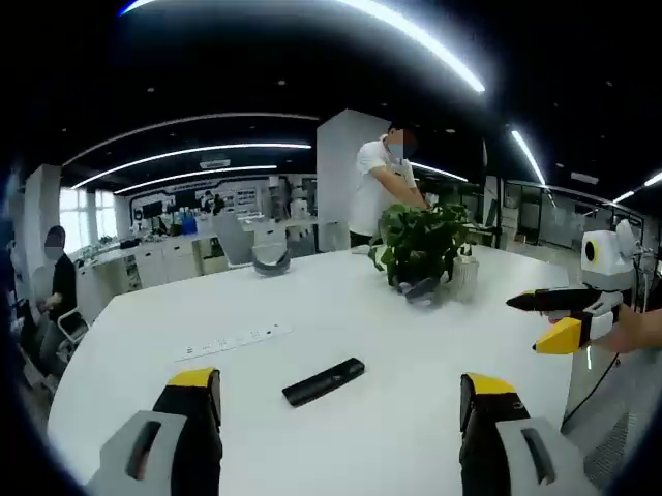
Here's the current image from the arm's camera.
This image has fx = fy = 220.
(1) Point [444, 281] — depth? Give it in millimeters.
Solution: Its depth is about 726 millimeters.
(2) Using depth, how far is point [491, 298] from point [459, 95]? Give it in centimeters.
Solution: 265.4 centimeters
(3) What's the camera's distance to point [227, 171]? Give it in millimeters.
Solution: Looks like 4251 millimeters.
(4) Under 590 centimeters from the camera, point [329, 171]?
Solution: Yes
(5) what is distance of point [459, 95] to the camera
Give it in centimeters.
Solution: Close to 177.3 centimeters.
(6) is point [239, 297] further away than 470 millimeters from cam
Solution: Yes
